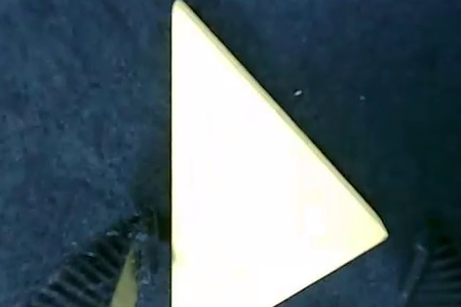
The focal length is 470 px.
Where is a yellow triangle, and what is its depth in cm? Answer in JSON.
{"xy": [269, 219], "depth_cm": 11.1}
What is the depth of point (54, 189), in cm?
11.2
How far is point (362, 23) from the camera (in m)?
0.092
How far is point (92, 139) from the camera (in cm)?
10.5
